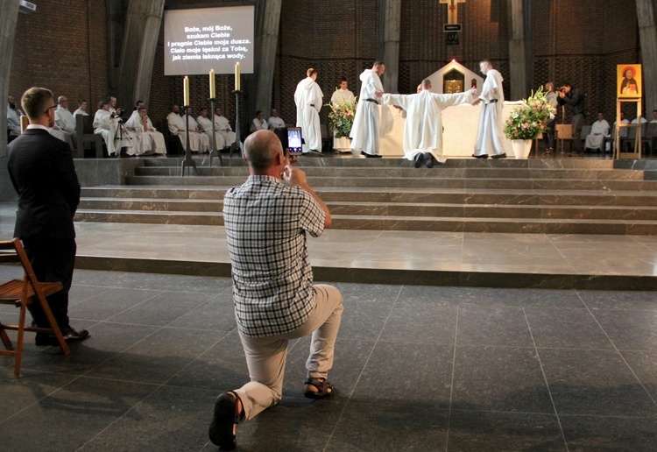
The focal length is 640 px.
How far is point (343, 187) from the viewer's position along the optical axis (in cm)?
971

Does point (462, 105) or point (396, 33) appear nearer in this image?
point (462, 105)

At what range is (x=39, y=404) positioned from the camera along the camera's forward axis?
3.01 meters

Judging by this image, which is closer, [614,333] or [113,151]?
[614,333]

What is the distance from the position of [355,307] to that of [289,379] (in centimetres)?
148

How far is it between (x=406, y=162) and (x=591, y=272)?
5559 mm

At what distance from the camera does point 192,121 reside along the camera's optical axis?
16.4 m

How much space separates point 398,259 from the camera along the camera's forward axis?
5883 mm

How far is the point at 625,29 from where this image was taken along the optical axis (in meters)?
17.4

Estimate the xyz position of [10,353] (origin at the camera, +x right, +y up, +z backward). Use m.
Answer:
(-1.68, -0.67, -3.41)

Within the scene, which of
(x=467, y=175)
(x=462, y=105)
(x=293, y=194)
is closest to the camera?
(x=293, y=194)

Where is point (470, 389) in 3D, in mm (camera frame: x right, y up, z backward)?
(697, -800, -3154)

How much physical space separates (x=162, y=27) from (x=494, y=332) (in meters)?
15.3

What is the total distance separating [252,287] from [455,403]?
110cm

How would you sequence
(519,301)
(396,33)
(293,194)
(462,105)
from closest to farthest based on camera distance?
(293,194), (519,301), (462,105), (396,33)

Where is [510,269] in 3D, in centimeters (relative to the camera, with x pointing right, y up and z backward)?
(153, -36, -541)

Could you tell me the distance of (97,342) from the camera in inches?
155

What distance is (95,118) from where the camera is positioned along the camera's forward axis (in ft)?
41.4

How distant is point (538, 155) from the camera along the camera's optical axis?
13148 mm

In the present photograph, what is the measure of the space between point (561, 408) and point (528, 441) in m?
0.41

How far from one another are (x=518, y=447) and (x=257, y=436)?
105 centimetres

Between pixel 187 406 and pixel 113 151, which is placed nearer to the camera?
pixel 187 406

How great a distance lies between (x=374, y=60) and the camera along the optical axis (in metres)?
19.0
